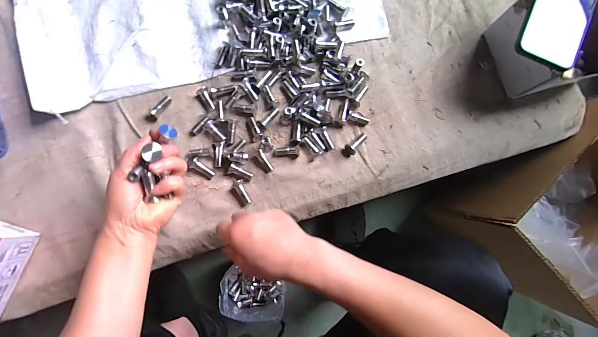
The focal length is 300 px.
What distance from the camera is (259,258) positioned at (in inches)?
11.74

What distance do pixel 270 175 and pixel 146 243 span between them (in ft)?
0.590

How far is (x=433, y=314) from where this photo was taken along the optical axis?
262mm

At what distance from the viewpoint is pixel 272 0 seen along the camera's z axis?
45.0 centimetres

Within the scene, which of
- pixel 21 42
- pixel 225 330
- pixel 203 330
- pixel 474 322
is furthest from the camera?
pixel 225 330

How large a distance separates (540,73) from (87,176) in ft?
2.121

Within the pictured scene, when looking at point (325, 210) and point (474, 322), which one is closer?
point (474, 322)

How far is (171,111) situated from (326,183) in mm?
253

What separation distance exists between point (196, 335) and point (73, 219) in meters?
0.337

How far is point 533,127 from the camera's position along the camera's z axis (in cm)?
46.9

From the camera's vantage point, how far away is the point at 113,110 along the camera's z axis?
0.435 metres

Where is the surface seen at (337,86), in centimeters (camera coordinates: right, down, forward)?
(5.7, -12.3, 44.1)

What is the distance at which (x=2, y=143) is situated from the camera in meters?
0.410

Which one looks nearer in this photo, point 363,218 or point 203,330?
point 203,330

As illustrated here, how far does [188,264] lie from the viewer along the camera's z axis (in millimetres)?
680

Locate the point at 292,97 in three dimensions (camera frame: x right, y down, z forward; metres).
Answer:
(-0.010, -0.106, 0.443)

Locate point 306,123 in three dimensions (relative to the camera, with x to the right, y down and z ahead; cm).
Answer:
(1.2, -6.6, 43.6)

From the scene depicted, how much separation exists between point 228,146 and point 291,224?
166 mm

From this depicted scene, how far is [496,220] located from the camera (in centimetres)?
47.0

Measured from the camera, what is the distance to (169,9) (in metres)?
0.455

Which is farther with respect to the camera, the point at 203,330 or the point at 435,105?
the point at 203,330

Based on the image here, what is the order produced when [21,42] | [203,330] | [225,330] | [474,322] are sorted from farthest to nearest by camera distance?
[225,330]
[203,330]
[21,42]
[474,322]

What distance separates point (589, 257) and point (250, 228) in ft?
2.090
